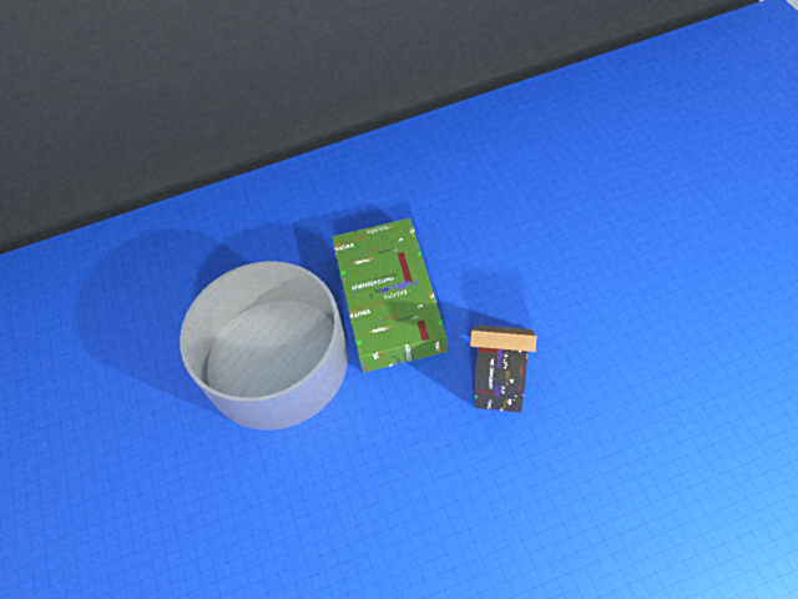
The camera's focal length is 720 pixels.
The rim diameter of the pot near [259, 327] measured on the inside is 182 mm.
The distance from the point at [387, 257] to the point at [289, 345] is 172 mm.
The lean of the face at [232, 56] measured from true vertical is 0°.
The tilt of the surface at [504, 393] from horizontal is 90°.
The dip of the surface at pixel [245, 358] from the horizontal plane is 0°.
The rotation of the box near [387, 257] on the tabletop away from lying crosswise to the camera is 77°.
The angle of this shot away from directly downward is 32°.
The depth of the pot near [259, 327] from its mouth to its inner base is 83 mm.
